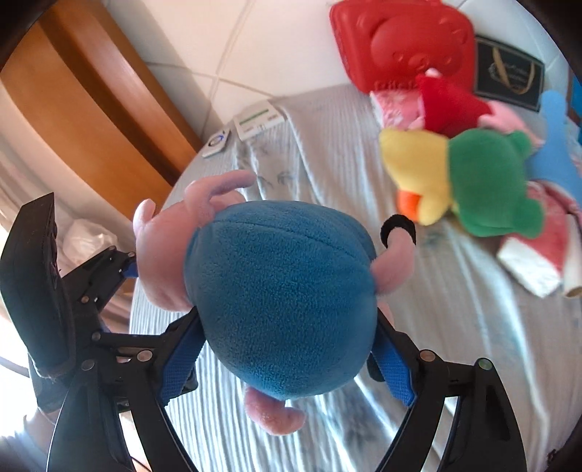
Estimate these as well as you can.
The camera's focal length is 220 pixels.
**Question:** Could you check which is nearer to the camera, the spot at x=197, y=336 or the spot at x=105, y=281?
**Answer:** The spot at x=197, y=336 is in front.

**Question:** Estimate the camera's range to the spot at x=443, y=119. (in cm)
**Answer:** 17.5 centimetres, roughly.

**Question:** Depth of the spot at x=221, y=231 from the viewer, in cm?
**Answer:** Approximately 9.2 centimetres.

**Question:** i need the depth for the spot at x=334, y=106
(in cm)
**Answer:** The spot at x=334, y=106 sits about 38.9 centimetres away.

